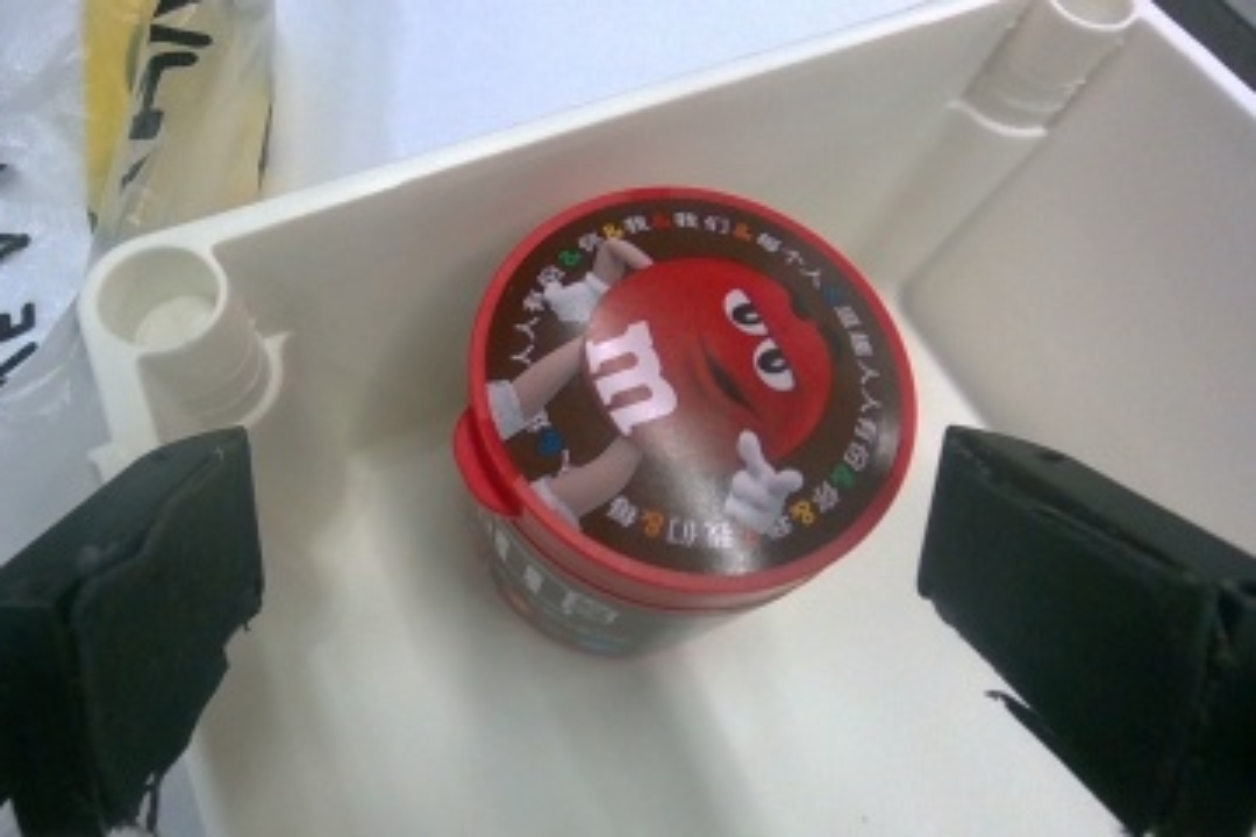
whats closer to the camera the white plastic bin near <1048, 221> or the round candy tin near <689, 423>

The round candy tin.

How wide should I open the fingers to get around the round candy tin near <689, 423>?

0.067 m.

What is the true 3D distance from the white plastic bin near <1048, 221> to the round candy tin near <689, 423>?

0.123 m.

